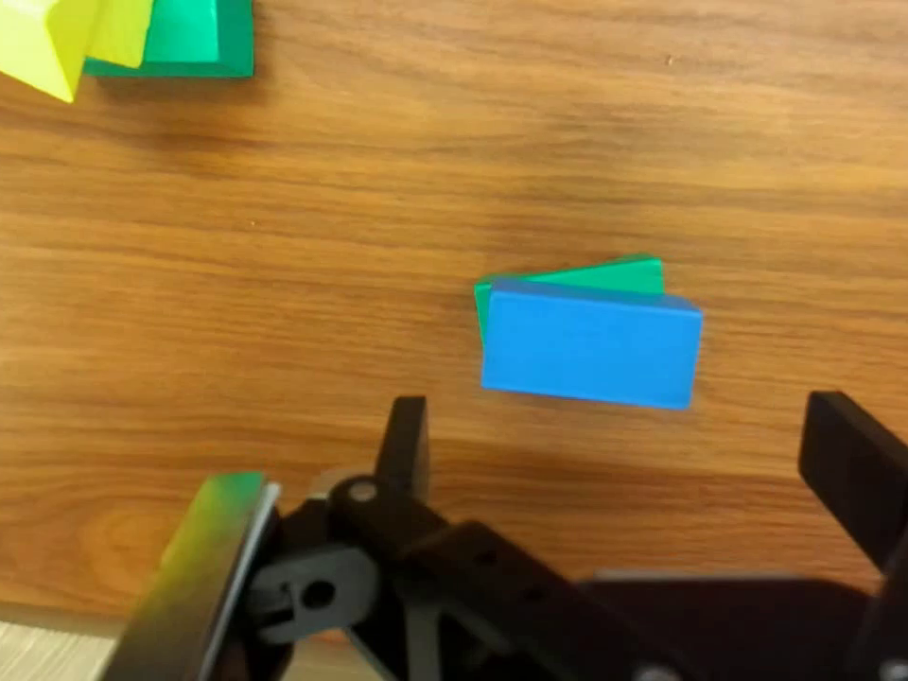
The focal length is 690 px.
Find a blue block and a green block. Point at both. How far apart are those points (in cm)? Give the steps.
Blue block: pixel (592, 344), depth ~ 20.4 cm
Green block: pixel (630, 275), depth ~ 23.3 cm
Gap across the image ~ 2.8 cm
Depth gap = 23.3 - 20.4 = 2.9 cm
Distance = sqrt(gap across the image**2 + depth gap**2) = sqrt(2.8**2 + 2.9**2) = 4.0 cm
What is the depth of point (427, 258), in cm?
25.2
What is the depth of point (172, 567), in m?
0.09
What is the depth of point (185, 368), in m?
0.27
